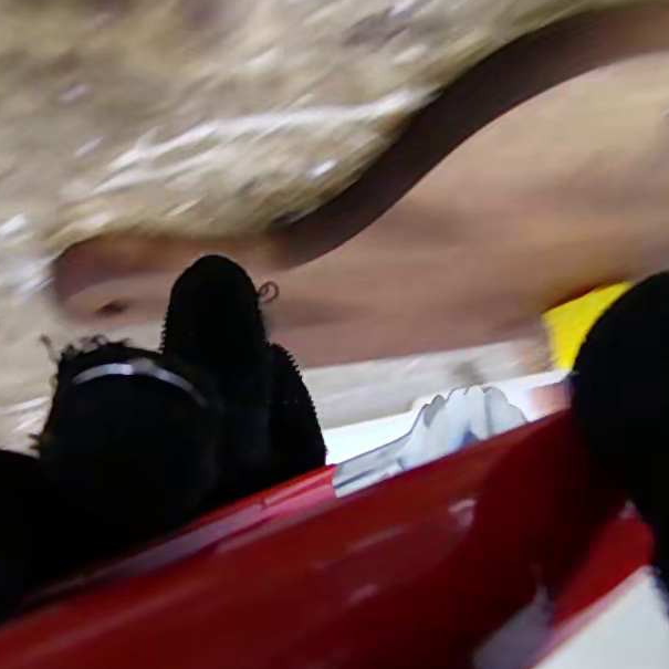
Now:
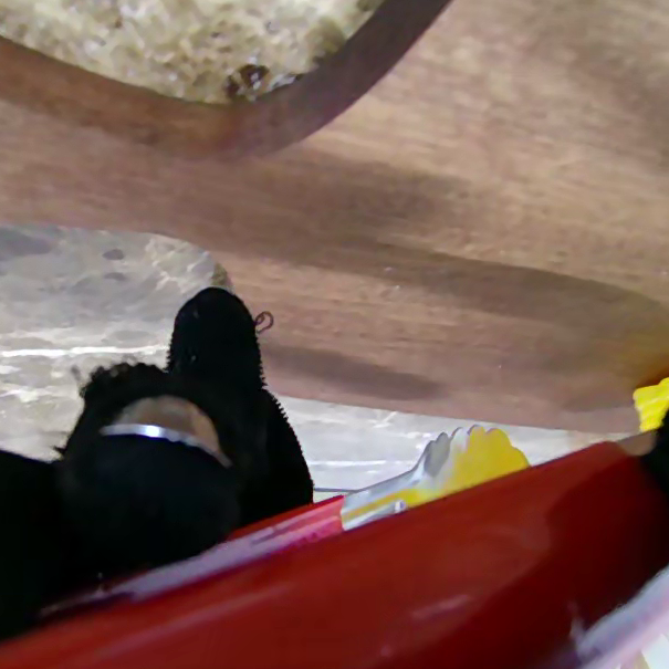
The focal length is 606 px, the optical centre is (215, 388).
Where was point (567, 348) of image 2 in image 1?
[493, 301]
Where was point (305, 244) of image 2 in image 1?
[319, 292]
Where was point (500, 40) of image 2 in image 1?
[432, 200]
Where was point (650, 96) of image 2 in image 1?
[516, 198]
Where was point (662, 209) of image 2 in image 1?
[536, 233]
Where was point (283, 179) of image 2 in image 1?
[311, 272]
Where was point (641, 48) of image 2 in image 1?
[507, 185]
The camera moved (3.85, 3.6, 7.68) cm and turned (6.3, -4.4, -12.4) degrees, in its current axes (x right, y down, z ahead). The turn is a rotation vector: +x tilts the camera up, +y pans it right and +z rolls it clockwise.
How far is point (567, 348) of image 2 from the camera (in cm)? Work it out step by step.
In image 1: (493, 301)
Lens distortion: small
With the camera's turn undone = (493, 301) rotated by (-6.3, 4.4, 12.4) degrees = (555, 434)
Disparity in y = 434 - 348 = 86 px
Pixels from centre = 434 - 388 = 46 px
Depth = (focal length × move down - pixels from centre × move ahead) / disparity = (606 × 3.6 - 46 × 7.68) / 86 = (2181.6 - 353.28) / 86 = 1828.32 / 86 = 21.3 cm
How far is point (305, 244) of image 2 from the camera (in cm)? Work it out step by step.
In image 1: (319, 292)
Lens distortion: small
With the camera's turn undone = (319, 292) rotated by (-6.3, 4.4, 12.4) degrees = (377, 388)
Disparity in y = 388 - 244 = 144 px
Pixels from centre = 388 - 388 = 0 px
Depth = (focal length × move down - pixels from centre × move ahead) / disparity = (606 × 3.6 - 0 × 7.68) / 144 = (2181.6 - 0) / 144 = 2181.6 / 144 = 15.1 cm
